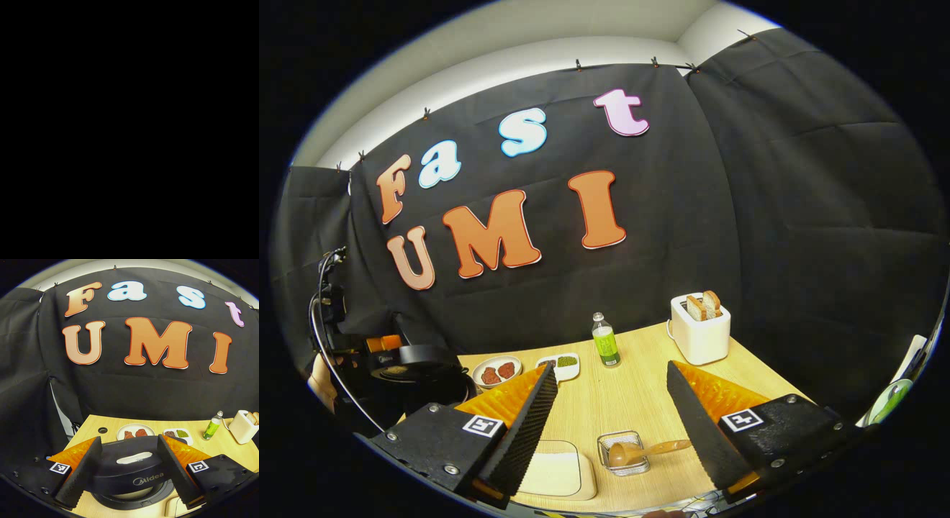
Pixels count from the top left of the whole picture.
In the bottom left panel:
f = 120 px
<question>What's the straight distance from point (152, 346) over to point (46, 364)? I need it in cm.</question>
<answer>Point (152, 346) and point (46, 364) sit about 74.6 centimeters from each other.</answer>
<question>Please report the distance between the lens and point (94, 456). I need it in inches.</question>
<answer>The z-distance from the camera to point (94, 456) is 4.1 inches.</answer>
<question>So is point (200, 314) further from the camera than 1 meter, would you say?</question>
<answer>no</answer>
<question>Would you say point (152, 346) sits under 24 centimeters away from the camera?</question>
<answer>no</answer>
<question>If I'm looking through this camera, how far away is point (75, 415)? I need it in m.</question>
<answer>Measured from the camera, point (75, 415) is 0.951 meters away.</answer>
